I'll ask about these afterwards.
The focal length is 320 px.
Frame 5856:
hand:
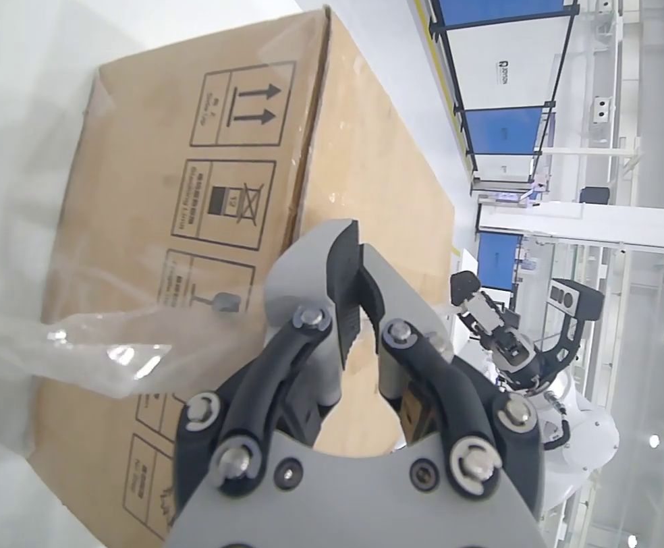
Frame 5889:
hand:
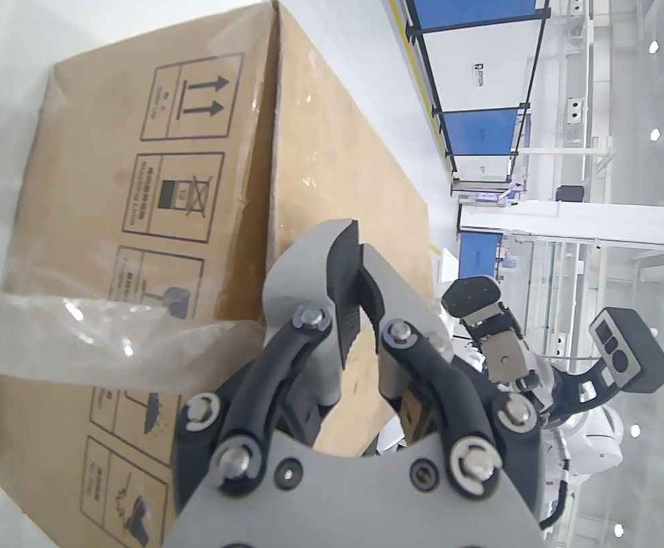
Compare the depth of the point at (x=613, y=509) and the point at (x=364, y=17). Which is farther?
point at (x=613, y=509)
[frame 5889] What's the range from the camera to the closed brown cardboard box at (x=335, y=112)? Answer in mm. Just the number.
145
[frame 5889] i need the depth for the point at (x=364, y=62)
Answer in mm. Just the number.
1893
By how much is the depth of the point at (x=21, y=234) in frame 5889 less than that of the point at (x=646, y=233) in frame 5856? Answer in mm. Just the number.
4020
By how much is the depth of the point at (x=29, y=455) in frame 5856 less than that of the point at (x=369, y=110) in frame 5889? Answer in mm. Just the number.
1907
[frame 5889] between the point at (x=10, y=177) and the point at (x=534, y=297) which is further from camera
point at (x=534, y=297)
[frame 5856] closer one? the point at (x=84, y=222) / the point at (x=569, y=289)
point at (x=84, y=222)
